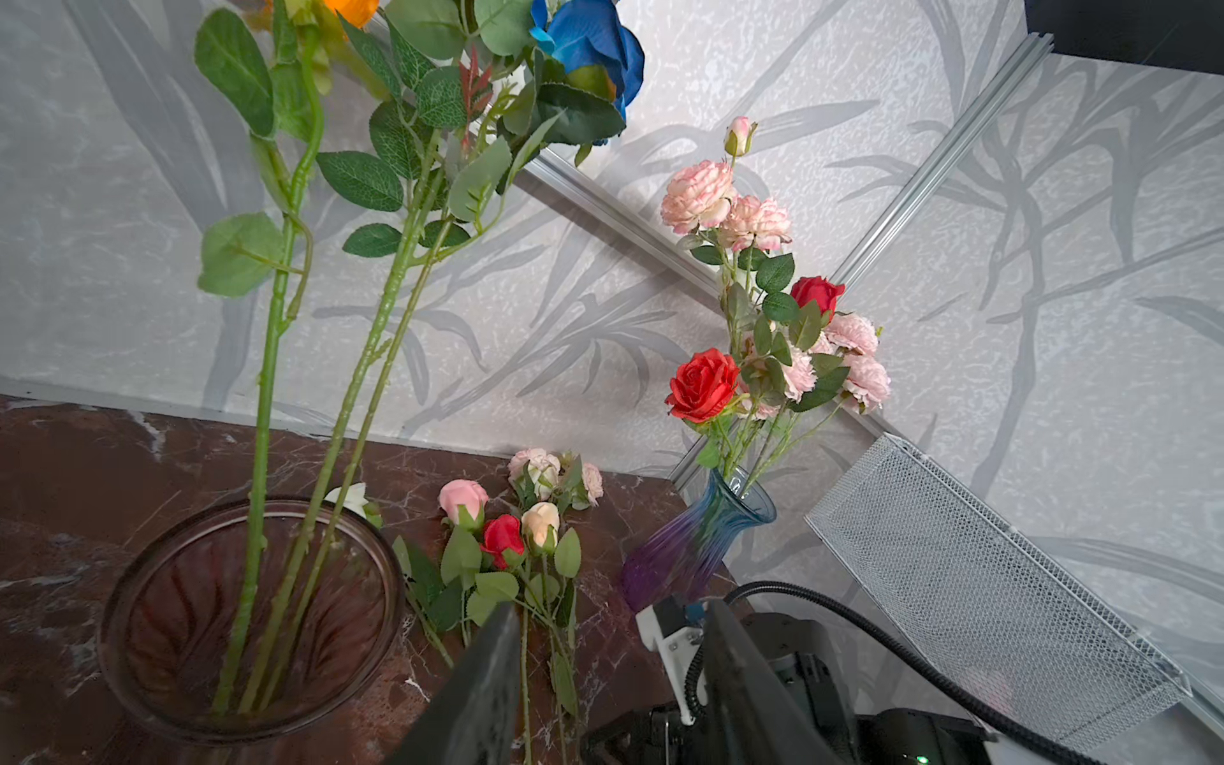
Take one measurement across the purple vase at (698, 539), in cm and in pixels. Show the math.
Physical span ≈ 23.3 cm
Endpoints: (632, 609), (754, 483)
Span in the image = √((754 − 632)² + (609 − 483)²) = 175 px
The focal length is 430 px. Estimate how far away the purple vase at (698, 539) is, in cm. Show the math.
Distance from the camera = focal length × physical span / span in the image = 430 × 23.3 / 175 = 57.3 cm
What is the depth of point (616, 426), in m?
0.813
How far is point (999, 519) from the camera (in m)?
0.580
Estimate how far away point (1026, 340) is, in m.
0.630
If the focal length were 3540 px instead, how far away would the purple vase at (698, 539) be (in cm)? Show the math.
Distance from the camera = focal length × physical span / span in the image = 3540 × 23.3 / 175 = 471.3 cm
